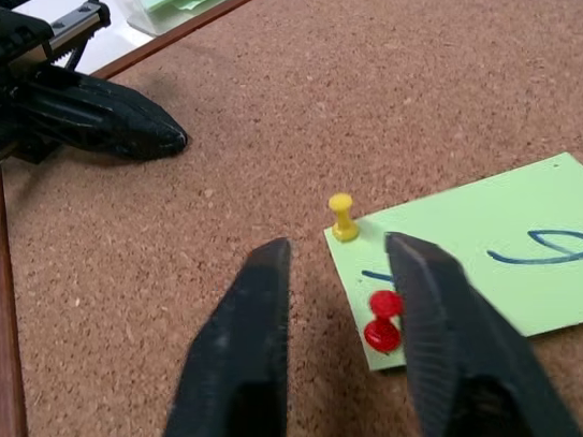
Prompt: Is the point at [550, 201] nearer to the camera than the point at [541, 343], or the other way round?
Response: The point at [541, 343].

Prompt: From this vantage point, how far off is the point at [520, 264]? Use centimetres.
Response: 10.7 cm.

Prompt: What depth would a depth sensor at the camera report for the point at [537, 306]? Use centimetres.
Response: It's roughly 9.9 cm from the lens.

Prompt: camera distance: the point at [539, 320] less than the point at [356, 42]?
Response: yes

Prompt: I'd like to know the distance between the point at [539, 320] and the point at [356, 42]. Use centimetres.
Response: Around 15.8 cm.

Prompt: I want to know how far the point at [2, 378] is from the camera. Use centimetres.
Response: It's 13.0 cm away.

